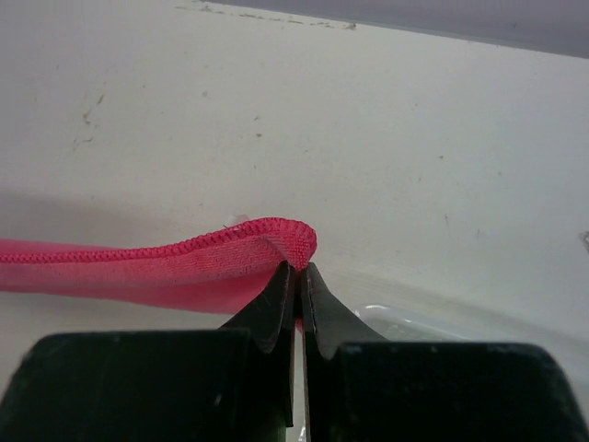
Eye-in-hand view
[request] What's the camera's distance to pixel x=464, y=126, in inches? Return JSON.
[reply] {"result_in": 19.0}
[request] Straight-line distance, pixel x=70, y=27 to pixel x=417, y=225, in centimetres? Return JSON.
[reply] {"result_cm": 62.4}
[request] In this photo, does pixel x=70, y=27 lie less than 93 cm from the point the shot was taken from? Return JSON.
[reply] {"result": true}
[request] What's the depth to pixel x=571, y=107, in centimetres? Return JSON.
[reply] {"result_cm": 47.6}
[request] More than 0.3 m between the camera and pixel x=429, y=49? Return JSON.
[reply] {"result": true}
